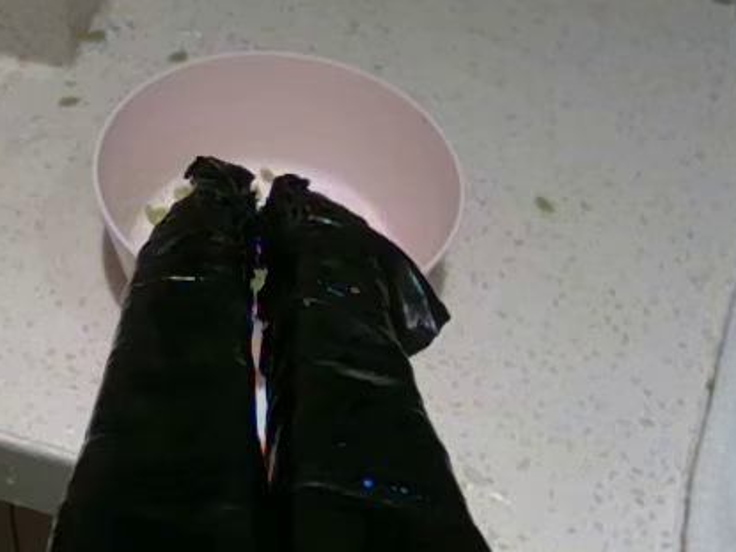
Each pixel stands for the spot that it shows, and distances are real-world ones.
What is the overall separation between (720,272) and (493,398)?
109 mm

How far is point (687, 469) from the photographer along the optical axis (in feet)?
1.266

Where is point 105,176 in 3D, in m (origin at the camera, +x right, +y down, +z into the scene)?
(-0.087, -0.034, 0.380)

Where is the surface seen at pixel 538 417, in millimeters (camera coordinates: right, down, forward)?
(54, 46, 389)

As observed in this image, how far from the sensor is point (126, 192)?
15.55 inches

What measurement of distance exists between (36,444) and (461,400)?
0.138 metres

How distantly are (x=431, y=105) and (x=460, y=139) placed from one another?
0.022m

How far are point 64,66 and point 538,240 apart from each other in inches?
7.77

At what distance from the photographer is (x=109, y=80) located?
0.460 m

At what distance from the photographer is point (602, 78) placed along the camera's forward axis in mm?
510

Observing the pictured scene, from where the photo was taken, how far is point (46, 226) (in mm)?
404

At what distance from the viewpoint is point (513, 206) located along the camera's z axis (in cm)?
45.1

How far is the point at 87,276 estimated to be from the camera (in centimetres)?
39.3

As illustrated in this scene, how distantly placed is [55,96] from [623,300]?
0.226m

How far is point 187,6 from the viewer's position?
1.643 ft

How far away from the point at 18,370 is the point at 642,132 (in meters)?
0.269

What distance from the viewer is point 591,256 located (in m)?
0.441

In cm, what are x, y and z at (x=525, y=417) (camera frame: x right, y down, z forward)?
(5.0, 4.6, 38.8)
